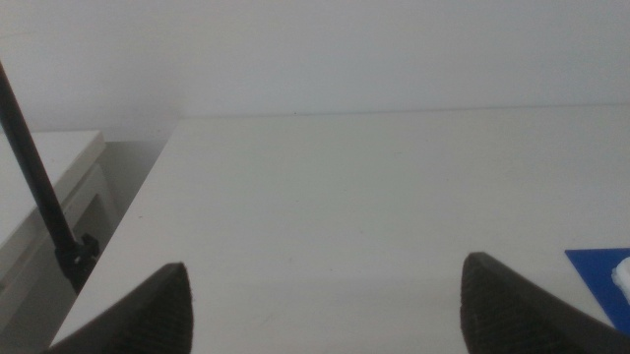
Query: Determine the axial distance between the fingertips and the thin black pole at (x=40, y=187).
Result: 31.4 cm
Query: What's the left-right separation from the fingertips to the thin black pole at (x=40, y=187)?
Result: 27.6 cm left
